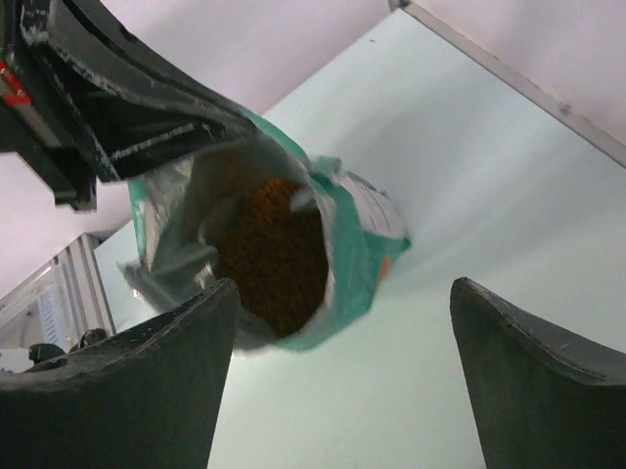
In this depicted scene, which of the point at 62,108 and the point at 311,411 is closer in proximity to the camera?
the point at 62,108

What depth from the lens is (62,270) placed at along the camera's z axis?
80.8 centimetres

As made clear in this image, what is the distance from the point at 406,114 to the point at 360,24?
0.827ft

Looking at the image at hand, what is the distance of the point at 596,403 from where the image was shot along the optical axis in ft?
0.194

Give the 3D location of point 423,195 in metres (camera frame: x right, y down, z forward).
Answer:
(0.150, -0.052, 0.563)

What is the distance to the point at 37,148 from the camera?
0.605 feet

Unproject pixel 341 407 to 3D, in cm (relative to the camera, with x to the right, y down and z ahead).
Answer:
(3.5, 20.7, 49.9)

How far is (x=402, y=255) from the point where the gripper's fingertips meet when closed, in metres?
0.407

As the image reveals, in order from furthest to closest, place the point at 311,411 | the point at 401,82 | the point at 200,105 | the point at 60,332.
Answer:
1. the point at 60,332
2. the point at 401,82
3. the point at 311,411
4. the point at 200,105

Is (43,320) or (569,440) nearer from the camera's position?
(569,440)

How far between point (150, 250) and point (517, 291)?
39.6 cm

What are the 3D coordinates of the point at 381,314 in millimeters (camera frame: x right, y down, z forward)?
(87, 100, 522)

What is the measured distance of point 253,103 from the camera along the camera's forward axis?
2.583 ft

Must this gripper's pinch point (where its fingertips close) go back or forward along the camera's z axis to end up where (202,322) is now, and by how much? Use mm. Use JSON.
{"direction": "back", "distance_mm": 34}

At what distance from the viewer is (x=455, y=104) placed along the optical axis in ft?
1.972

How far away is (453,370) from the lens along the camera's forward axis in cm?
46.2

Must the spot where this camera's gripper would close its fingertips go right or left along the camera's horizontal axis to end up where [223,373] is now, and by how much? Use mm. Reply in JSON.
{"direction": "left", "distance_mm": 39}

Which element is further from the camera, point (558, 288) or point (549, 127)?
point (549, 127)

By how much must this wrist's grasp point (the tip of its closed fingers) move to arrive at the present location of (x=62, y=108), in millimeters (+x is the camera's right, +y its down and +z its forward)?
(-113, -70, 30)

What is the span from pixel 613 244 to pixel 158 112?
47.5 cm

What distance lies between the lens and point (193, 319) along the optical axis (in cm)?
10.9

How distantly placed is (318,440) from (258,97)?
58.0cm

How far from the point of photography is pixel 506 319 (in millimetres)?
98

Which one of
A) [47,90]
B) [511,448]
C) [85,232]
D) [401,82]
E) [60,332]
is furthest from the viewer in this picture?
[85,232]

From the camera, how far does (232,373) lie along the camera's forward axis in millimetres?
577

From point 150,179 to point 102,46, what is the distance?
90mm

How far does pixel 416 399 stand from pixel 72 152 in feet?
1.355
